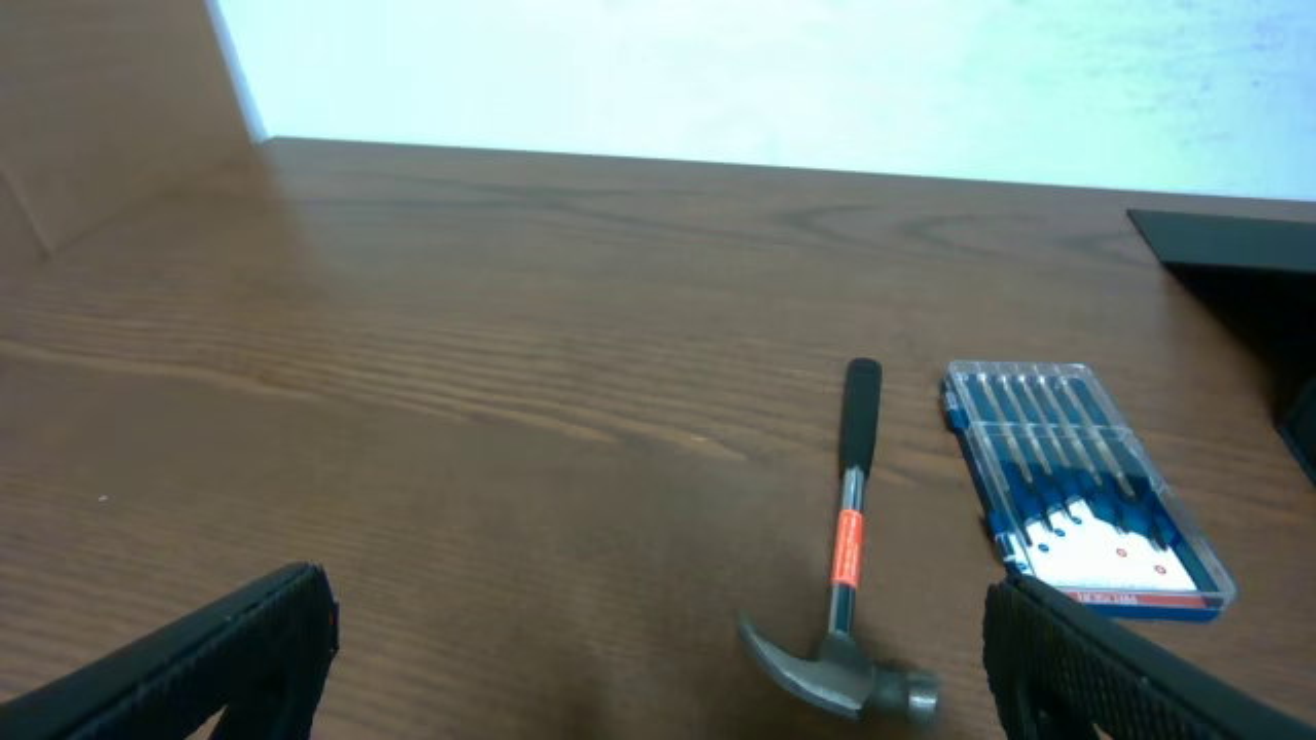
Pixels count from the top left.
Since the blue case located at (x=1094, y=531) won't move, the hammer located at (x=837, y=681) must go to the right in the image to meet it.
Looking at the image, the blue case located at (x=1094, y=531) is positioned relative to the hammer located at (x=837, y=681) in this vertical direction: up.
